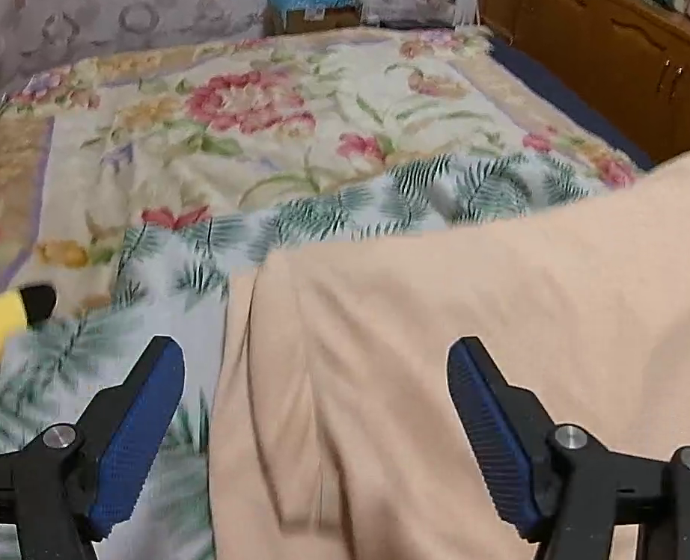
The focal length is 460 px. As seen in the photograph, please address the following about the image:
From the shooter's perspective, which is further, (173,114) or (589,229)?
(173,114)

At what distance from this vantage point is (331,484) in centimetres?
16.7

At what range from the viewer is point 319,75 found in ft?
3.233

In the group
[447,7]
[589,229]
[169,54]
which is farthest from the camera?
[447,7]

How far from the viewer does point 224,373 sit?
201mm

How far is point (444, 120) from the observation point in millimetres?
879

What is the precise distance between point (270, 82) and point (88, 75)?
467mm

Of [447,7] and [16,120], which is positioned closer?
[16,120]

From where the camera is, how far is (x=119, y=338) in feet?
0.685

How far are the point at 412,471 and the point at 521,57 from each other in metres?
1.348

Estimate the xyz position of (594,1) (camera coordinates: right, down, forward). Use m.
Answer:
(0.928, -0.966, 1.270)

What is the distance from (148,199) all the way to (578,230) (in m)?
0.604

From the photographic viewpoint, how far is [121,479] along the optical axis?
7.3cm

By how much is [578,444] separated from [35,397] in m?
0.219

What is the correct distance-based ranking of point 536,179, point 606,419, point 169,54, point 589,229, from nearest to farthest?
point 606,419, point 589,229, point 536,179, point 169,54

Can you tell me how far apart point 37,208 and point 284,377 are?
619mm

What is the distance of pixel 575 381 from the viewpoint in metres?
0.206

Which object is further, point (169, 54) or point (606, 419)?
point (169, 54)

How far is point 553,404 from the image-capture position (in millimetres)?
198

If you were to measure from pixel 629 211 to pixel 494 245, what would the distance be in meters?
0.132

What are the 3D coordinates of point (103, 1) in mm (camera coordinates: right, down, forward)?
(-901, -1031, 1335)

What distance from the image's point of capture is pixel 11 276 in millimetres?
482

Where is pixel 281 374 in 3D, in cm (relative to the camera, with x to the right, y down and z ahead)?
(-2.7, 4.1, 19.5)
